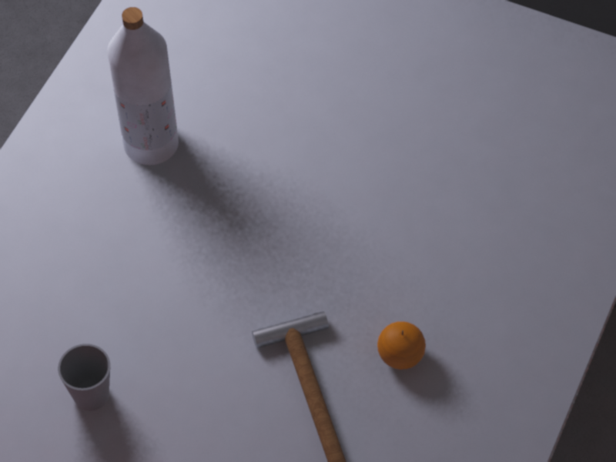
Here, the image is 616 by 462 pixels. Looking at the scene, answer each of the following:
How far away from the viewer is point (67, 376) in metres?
2.34

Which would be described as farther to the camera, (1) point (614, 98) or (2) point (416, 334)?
(1) point (614, 98)

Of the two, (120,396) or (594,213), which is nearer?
(120,396)

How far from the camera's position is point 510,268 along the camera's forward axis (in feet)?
8.16

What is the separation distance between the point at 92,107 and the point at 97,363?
1.628 feet

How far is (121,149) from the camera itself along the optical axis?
8.568 ft

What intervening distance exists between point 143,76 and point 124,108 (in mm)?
94

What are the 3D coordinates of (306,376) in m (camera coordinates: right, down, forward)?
(-0.003, 0.208, 2.363)

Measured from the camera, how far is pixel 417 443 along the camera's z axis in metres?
2.33

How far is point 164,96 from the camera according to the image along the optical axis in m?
2.48

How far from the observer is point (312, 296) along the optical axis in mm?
2463

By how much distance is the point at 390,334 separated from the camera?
235.8 cm

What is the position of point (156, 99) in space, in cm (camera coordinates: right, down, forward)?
(-22.6, -19.6, 246.5)

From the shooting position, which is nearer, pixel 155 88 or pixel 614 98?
pixel 155 88

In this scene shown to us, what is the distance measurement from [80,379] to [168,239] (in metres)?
0.27

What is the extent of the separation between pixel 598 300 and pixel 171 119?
0.70m

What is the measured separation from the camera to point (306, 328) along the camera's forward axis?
2.41 meters
